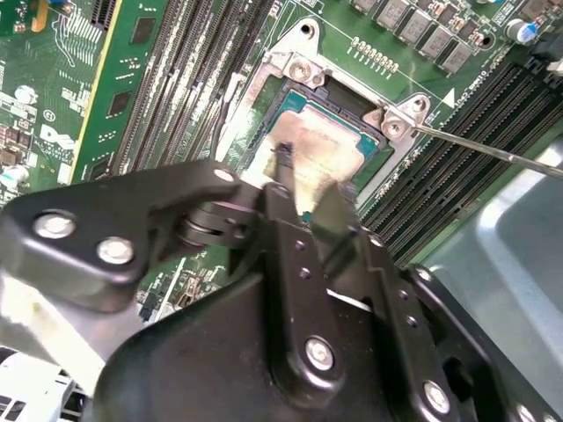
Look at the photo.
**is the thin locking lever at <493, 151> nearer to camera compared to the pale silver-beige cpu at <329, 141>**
Yes.

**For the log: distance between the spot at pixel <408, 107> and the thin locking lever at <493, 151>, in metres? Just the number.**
0.049

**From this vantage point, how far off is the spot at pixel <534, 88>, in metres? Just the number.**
0.140

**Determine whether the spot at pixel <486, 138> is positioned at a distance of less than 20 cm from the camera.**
Yes.

